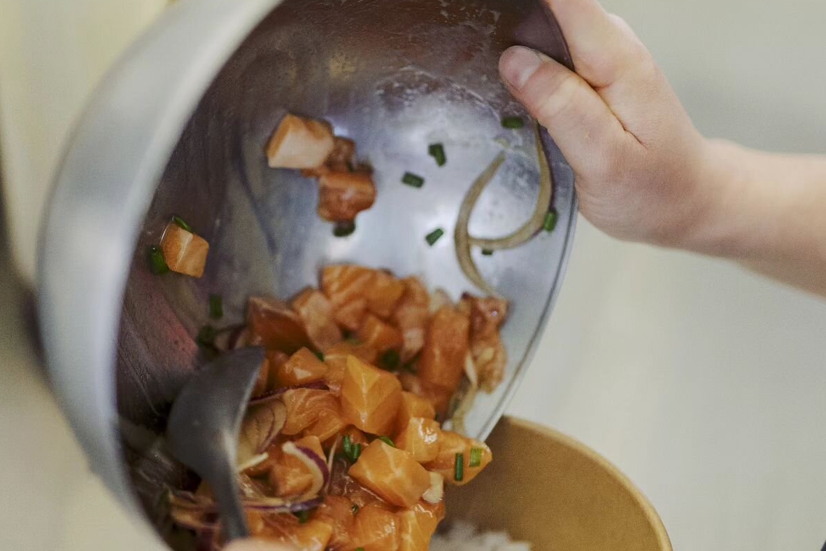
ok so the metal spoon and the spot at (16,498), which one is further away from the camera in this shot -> The spot at (16,498).
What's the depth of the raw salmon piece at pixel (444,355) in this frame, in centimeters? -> About 77.4 centimetres.
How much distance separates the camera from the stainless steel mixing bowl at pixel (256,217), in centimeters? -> About 76.5 centimetres.
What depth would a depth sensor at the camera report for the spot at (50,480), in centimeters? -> About 84.8 centimetres.
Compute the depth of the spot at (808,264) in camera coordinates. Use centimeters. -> About 83.9 centimetres.
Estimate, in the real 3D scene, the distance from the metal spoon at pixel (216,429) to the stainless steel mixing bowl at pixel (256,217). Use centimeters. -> About 10.1 centimetres.
